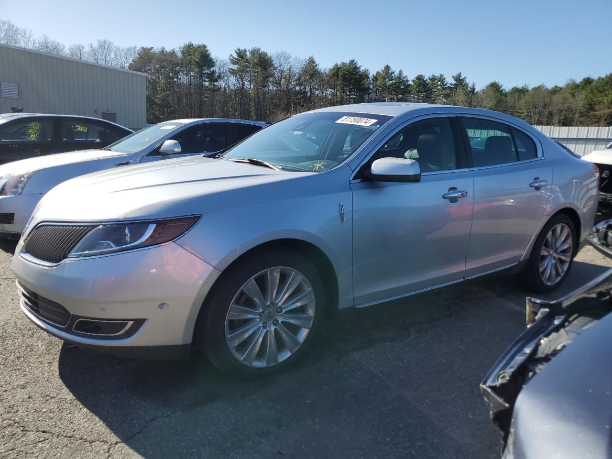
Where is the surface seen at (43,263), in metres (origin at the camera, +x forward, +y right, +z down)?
(2.62, -1.43, 0.19)

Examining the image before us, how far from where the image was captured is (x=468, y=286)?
4.83 meters

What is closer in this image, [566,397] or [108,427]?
[566,397]

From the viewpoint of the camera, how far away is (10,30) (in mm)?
49250

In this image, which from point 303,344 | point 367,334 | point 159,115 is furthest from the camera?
point 159,115

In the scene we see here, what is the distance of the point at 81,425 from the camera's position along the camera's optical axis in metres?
2.41

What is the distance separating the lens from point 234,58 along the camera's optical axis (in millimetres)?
55188

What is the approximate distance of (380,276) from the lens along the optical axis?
3.29m

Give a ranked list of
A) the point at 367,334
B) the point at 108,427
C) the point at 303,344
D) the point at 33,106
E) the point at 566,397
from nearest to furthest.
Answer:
1. the point at 566,397
2. the point at 108,427
3. the point at 303,344
4. the point at 367,334
5. the point at 33,106

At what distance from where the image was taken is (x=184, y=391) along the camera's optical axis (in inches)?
108

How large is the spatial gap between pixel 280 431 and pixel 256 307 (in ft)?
2.27

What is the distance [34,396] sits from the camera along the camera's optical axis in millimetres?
2648

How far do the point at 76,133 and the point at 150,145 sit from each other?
2.24m

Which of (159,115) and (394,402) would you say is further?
(159,115)

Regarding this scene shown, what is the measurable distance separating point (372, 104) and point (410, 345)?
6.83ft

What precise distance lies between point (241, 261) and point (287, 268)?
32 cm

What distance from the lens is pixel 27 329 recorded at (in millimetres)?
3455

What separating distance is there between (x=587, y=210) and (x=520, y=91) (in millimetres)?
63708

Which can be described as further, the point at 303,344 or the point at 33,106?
the point at 33,106

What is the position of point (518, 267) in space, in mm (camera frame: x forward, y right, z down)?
(4301, 1890, 335)

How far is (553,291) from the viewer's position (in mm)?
4664

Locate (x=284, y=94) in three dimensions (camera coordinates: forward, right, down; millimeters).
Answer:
(50844, -2293, -14234)

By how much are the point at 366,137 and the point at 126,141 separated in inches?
186
